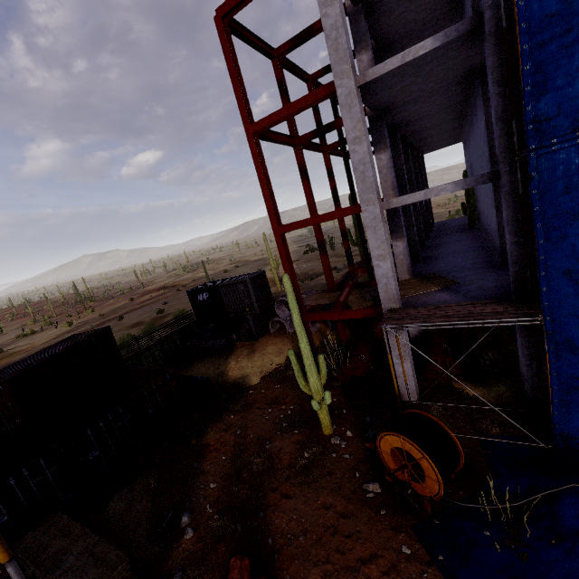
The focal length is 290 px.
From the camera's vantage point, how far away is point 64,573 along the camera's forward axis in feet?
24.2

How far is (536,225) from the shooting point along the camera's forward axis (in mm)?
6727

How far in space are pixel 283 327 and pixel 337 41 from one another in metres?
17.3

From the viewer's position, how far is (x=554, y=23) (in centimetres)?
566

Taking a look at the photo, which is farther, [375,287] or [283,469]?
[375,287]

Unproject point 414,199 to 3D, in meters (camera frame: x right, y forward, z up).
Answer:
(4.14, 9.55, 2.97)

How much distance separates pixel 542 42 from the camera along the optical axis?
5805mm

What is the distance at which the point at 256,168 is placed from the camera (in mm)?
11703

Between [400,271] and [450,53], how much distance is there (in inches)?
325

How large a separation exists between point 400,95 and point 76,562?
18.1 meters

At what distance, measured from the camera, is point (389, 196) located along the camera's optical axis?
13.3 meters

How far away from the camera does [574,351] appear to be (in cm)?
713

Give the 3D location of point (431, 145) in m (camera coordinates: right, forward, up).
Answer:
(13.27, 26.97, 13.44)

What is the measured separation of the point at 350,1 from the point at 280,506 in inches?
712

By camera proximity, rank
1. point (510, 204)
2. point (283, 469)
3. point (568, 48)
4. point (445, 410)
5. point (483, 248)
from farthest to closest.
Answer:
point (483, 248), point (445, 410), point (283, 469), point (510, 204), point (568, 48)

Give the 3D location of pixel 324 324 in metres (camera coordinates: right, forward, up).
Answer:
(2.55, 21.23, -2.55)

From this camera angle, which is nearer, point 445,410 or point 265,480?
point 265,480

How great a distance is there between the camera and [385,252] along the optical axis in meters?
10.2

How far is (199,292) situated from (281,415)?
42.5 ft

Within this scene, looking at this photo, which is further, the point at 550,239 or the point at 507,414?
the point at 507,414

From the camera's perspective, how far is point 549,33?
5.72 m

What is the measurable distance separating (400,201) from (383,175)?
405cm

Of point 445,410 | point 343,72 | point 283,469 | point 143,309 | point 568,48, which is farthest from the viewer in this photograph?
point 143,309
